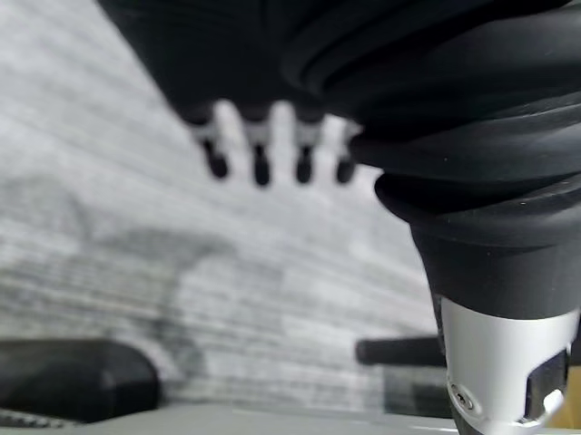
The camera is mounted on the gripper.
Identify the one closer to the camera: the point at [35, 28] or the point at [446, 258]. That's the point at [446, 258].
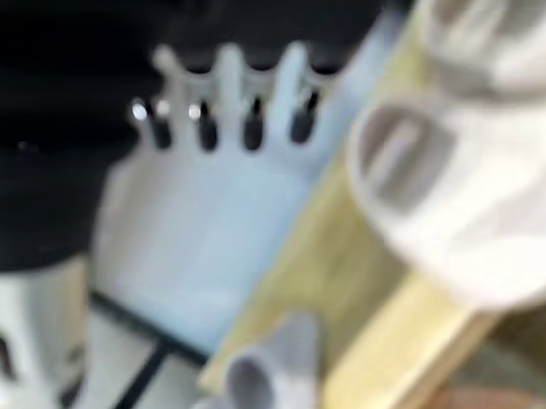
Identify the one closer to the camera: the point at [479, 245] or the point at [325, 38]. That's the point at [325, 38].
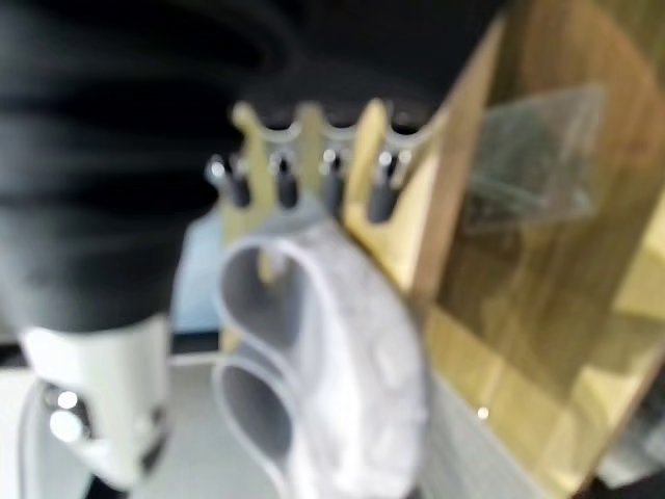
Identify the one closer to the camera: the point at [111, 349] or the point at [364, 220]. That's the point at [111, 349].
